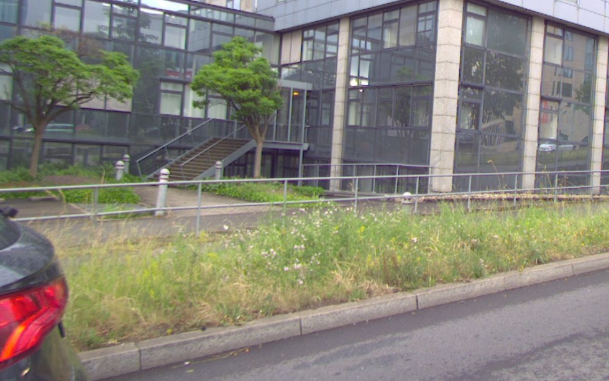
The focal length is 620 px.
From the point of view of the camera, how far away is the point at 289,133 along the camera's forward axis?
32.0m

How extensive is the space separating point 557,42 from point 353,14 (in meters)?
9.77

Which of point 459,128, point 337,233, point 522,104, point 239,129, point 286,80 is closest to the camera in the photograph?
point 337,233

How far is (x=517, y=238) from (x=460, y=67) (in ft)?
54.1

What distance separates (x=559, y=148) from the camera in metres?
27.0

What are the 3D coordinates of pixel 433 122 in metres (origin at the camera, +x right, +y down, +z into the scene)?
(5.08, -2.55, 23.78)

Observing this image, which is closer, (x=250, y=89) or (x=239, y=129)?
(x=250, y=89)

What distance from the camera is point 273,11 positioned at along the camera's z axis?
35723mm

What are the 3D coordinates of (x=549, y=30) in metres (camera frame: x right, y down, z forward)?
(10.96, -6.88, 26.03)

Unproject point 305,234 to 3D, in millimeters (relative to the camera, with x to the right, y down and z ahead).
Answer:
(26, 421, 6431)

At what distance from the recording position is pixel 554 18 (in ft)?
84.9

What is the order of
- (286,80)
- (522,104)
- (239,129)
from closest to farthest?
(522,104) → (286,80) → (239,129)

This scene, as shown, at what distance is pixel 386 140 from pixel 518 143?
5.75 m

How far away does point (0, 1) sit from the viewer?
3465 cm

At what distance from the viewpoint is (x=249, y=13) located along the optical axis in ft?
114

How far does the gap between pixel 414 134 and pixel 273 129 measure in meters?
8.88

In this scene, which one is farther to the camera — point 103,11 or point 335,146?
point 103,11

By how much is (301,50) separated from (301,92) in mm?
2997

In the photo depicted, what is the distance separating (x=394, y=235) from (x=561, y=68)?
22.4 meters

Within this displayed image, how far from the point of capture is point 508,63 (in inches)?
978

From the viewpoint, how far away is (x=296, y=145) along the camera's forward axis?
32.4m

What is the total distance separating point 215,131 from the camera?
34.6 metres

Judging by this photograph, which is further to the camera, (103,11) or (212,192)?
(103,11)
